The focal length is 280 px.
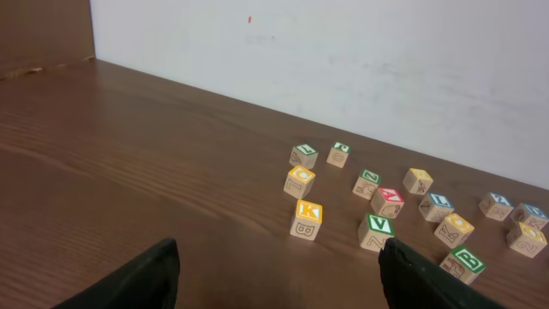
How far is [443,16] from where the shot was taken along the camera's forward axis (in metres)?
0.482

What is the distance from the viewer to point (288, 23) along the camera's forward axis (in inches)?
21.23

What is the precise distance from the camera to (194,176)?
380mm

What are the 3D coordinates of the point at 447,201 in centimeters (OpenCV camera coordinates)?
(25.2, 6.8, 40.5)

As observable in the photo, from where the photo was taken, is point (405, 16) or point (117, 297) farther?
point (405, 16)

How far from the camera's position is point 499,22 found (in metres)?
0.470

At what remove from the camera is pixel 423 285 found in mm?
68

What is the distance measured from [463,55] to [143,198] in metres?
0.574

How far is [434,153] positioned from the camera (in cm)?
60.3

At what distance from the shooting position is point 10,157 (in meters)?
0.338

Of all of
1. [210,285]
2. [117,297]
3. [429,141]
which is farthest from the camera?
[429,141]

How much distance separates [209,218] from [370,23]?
0.440 m

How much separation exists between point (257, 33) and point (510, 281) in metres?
0.556

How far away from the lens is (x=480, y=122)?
1.812ft

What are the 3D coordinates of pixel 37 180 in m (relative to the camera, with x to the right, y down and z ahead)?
(-0.264, 0.029, 0.315)

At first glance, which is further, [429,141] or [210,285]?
[429,141]

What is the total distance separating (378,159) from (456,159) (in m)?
0.206
